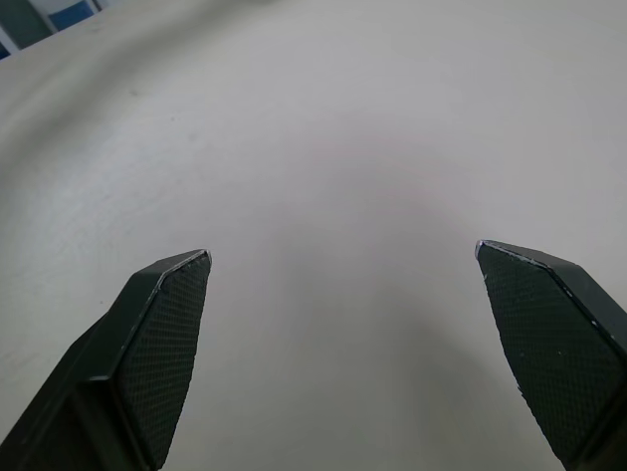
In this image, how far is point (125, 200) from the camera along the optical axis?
26.5 cm

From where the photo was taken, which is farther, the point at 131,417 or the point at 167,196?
the point at 167,196

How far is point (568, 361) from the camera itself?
0.221 feet

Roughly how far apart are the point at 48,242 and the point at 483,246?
27.0 centimetres

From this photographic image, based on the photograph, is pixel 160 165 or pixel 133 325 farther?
pixel 160 165

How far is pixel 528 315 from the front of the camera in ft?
0.258

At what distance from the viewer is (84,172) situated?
0.303m

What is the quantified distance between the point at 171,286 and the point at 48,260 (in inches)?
8.67

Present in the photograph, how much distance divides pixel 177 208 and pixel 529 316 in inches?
8.37

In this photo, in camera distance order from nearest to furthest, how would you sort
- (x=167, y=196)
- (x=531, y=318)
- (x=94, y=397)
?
(x=94, y=397) < (x=531, y=318) < (x=167, y=196)

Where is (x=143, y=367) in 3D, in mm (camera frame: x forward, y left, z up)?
(63, 28, -22)

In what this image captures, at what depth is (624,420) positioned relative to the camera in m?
0.059

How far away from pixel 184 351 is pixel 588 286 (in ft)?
0.255

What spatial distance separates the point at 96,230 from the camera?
0.251m

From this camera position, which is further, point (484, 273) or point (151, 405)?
point (484, 273)

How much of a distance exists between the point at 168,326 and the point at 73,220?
0.237 metres

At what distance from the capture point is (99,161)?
0.308m

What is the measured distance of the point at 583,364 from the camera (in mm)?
64

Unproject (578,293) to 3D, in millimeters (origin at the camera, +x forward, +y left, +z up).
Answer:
(68, -46, -10)

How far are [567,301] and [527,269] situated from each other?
0.012 m

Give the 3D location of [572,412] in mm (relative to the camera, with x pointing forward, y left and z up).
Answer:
(66, -44, -30)

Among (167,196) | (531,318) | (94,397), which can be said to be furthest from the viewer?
(167,196)

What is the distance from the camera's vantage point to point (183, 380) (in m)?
0.080
